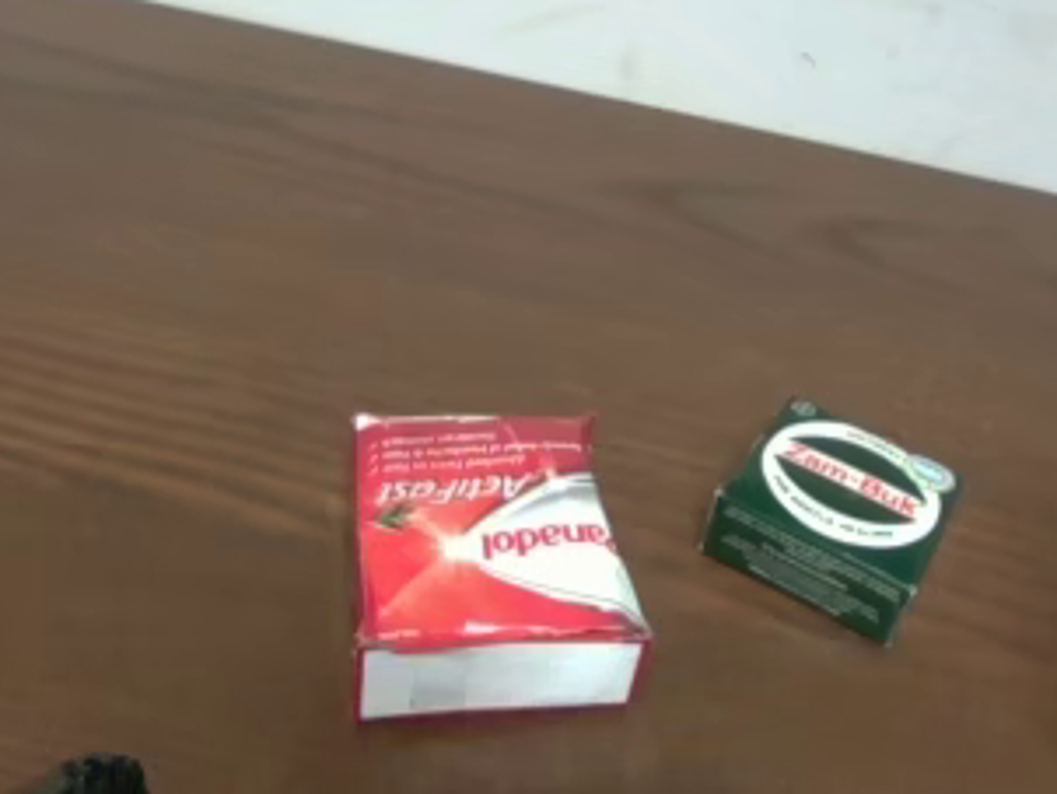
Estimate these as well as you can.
the red packet breadth	63 millimeters
depth to the red packet	267 millimeters
